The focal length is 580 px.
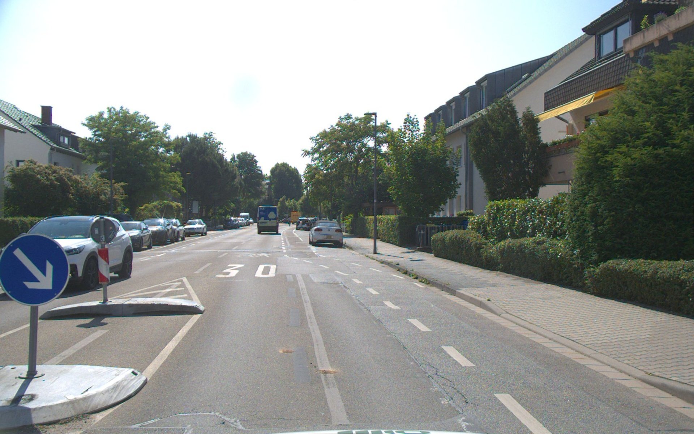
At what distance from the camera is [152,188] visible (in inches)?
1971

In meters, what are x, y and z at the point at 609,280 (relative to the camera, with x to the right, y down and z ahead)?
(4.71, 1.17, 10.72)

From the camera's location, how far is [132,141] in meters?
49.6

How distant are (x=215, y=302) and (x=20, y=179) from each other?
32.0m

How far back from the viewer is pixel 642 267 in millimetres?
9736

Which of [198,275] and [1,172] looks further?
[1,172]

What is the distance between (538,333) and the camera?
8.66 metres

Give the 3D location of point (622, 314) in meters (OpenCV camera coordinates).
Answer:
(4.31, 1.53, 9.31)

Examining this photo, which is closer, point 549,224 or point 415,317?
point 415,317

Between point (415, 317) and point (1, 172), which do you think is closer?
point (415, 317)

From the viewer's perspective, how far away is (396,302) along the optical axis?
11.5m

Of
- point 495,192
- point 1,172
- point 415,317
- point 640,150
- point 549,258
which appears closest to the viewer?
point 415,317

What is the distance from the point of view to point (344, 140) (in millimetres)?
50969

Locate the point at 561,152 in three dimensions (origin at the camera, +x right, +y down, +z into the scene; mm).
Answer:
(7676, -2140, 21397)

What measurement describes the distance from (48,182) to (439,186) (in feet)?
80.9

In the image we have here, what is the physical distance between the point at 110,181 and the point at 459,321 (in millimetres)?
45411

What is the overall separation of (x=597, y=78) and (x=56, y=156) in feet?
134

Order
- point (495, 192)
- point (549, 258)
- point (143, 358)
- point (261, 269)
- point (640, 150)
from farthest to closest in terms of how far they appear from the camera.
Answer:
point (495, 192)
point (261, 269)
point (549, 258)
point (640, 150)
point (143, 358)

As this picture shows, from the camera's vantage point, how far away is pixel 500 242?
18520 mm

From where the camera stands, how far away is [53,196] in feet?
120

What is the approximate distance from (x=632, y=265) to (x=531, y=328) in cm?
244

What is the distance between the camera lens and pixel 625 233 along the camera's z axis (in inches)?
431

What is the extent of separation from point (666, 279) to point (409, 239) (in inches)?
834
